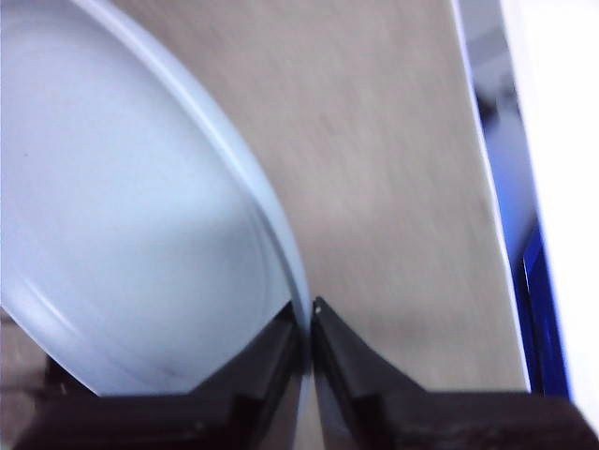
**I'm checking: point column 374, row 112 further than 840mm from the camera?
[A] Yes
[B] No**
B

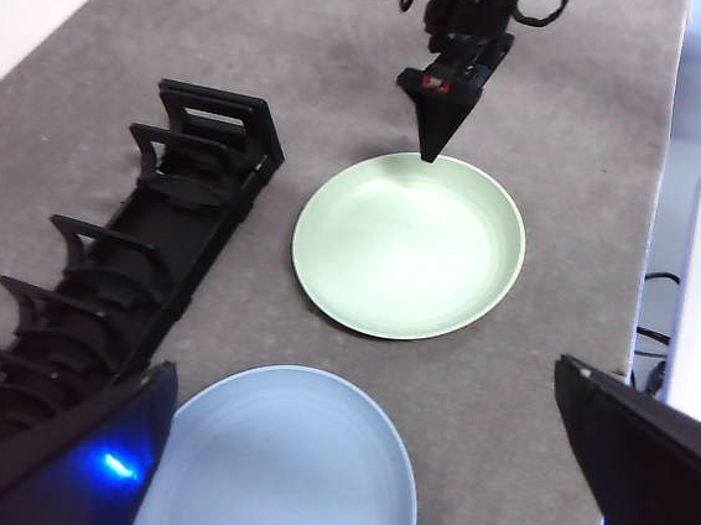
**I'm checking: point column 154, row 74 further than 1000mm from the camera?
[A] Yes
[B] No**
B

